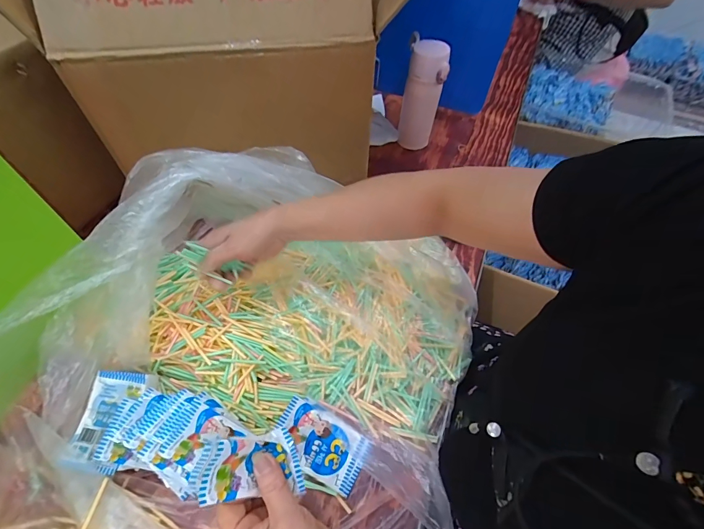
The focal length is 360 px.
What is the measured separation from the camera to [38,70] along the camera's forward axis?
1.530 ft

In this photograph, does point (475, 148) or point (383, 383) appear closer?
point (383, 383)

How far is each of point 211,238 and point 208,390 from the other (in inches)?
7.56

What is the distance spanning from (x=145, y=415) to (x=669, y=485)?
0.466m

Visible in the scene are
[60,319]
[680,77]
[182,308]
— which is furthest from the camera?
[680,77]

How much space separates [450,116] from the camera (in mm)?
790

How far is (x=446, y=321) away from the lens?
51.1cm

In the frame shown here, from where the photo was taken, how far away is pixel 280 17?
0.432 meters

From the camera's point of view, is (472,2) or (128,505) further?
(472,2)

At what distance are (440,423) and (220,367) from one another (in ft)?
0.958

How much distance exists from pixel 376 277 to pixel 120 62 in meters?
0.414

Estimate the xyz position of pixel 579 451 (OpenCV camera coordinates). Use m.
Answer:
(0.138, 0.113, 0.218)

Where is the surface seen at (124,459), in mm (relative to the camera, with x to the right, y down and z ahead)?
(-254, 218, 402)

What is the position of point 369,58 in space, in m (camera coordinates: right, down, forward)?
(0.022, -0.268, 0.469)

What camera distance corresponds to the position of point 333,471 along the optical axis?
1.403ft

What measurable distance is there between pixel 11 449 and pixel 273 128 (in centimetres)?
48.3

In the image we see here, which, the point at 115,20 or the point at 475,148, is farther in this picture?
the point at 475,148

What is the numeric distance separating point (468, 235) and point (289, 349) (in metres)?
0.273

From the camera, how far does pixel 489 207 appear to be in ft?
1.129

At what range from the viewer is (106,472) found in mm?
394

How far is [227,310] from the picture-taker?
0.492 m

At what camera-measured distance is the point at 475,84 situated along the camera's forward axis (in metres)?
1.006

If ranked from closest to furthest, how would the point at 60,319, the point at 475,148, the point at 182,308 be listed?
the point at 60,319 < the point at 182,308 < the point at 475,148
